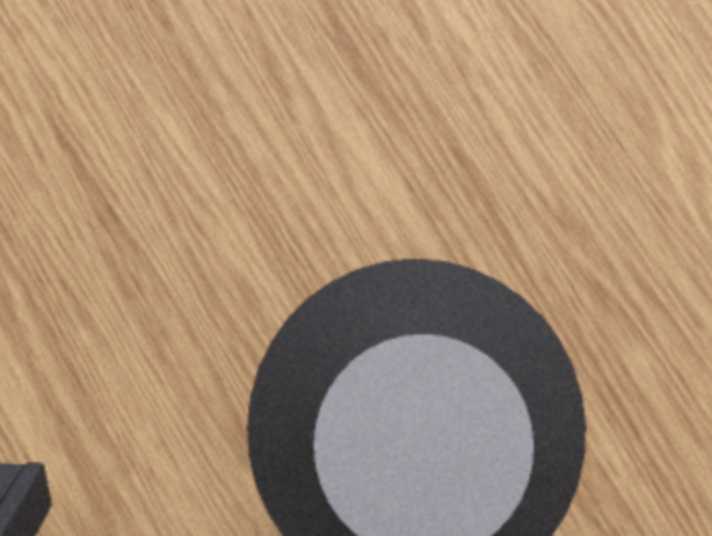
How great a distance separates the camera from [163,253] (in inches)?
10.39

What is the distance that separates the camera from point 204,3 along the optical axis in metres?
0.273

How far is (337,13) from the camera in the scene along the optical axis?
0.888 ft

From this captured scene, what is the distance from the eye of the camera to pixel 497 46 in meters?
0.267

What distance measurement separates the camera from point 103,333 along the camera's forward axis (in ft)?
0.858

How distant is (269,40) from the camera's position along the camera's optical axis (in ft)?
0.888

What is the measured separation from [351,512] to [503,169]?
16.4cm

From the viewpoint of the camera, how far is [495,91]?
0.265 meters

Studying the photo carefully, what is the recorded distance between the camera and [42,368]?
26.1cm

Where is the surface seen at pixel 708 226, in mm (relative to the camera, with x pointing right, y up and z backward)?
(106, 12, -257)

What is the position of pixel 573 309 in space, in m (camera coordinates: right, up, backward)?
(0.065, -0.012, -0.256)
